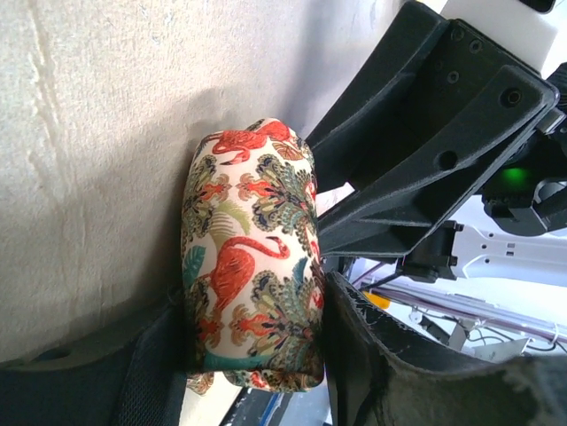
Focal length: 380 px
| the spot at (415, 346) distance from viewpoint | 3.1 inches |
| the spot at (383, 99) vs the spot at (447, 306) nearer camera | the spot at (383, 99) |
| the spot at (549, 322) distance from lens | 32.5 inches |
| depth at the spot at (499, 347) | 35.3 inches |
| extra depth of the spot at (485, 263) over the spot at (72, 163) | 15.2 inches |
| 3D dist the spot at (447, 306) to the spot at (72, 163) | 36.1 inches |
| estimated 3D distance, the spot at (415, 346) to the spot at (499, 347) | 39.2 inches |
